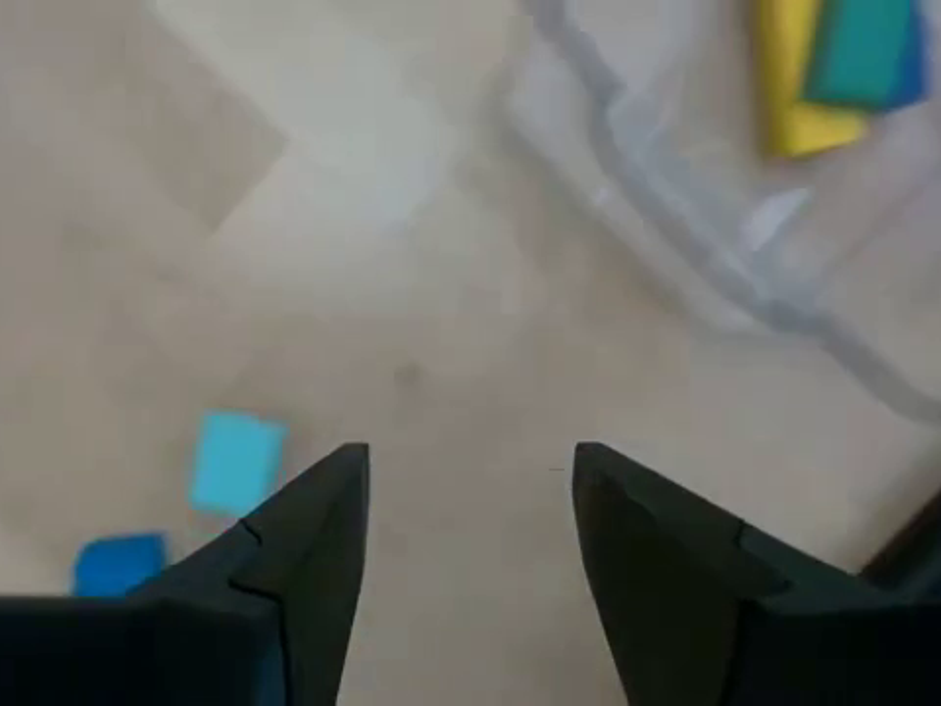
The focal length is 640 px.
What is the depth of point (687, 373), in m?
0.252
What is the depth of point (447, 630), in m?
0.260
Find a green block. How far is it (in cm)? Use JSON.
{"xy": [836, 71], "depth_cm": 21.5}
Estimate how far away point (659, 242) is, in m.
0.247
